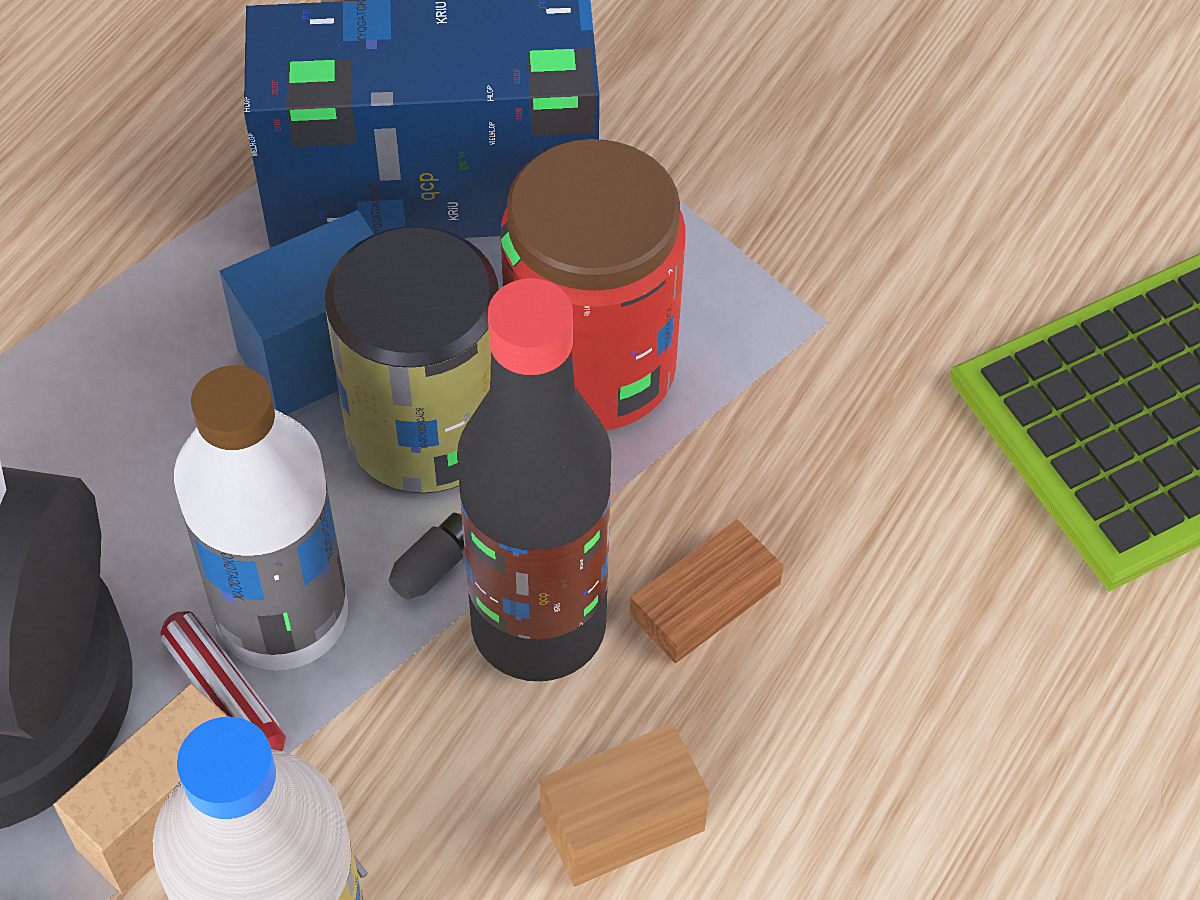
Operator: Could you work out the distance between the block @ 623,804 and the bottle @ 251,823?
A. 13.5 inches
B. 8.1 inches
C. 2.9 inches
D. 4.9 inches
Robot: B
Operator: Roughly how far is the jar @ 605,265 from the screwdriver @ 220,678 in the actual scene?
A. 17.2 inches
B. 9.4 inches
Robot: B
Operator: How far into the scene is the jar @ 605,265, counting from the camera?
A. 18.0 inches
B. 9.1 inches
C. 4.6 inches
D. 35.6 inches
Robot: D
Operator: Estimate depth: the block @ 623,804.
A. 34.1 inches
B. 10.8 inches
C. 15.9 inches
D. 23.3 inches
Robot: A
